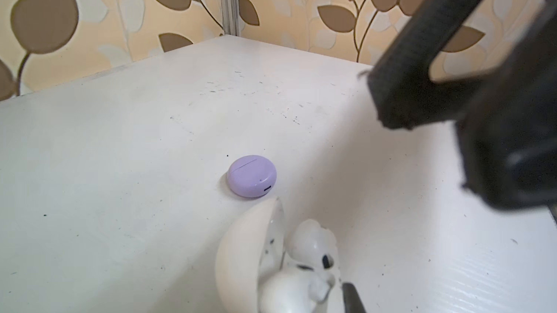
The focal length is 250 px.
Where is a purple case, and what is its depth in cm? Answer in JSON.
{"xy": [252, 171], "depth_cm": 25.1}
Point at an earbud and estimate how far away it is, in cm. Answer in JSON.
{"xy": [292, 291], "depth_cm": 7.0}
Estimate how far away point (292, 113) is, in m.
0.390
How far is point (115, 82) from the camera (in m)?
0.419
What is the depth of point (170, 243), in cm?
20.4
